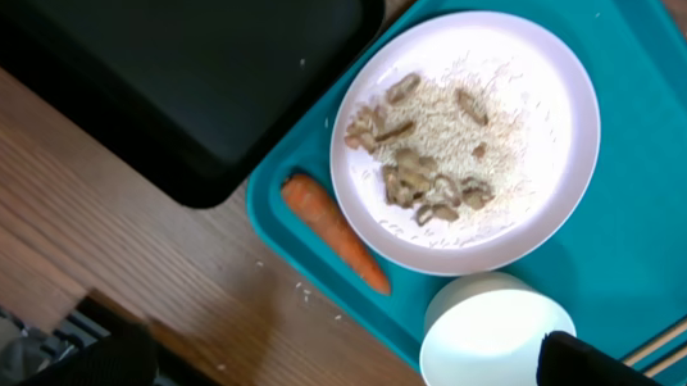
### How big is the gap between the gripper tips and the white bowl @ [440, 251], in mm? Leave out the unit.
243

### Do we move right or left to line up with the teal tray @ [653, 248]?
right

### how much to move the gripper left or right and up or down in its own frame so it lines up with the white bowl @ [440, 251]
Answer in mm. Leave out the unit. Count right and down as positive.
[72, 109]

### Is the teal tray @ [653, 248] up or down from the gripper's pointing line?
down

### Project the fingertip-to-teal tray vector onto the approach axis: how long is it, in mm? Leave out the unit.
218

